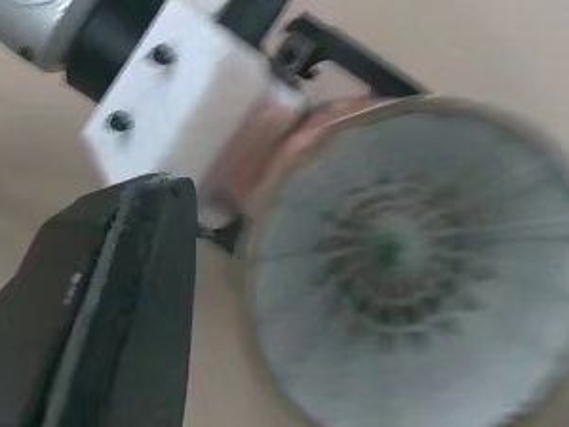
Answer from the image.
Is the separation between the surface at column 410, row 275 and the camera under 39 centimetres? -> yes
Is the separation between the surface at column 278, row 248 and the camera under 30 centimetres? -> yes
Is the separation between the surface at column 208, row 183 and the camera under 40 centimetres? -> yes
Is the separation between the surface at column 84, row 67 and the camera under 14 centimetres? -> no
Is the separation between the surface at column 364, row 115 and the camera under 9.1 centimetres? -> no
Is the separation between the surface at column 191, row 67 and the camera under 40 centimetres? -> yes
